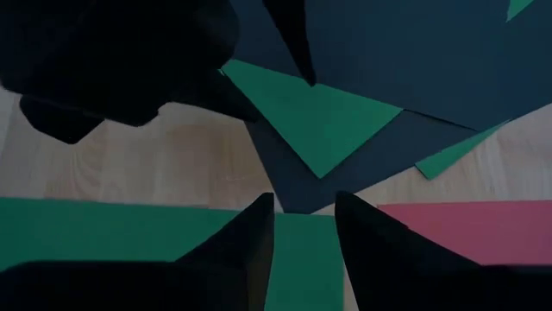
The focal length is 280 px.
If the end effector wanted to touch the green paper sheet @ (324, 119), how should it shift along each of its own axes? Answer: right by 2.7 cm, up by 0.6 cm, forward by 11.8 cm
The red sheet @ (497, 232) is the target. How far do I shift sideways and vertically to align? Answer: right by 14.2 cm, down by 6.0 cm
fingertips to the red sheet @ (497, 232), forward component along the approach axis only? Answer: 6.4 cm
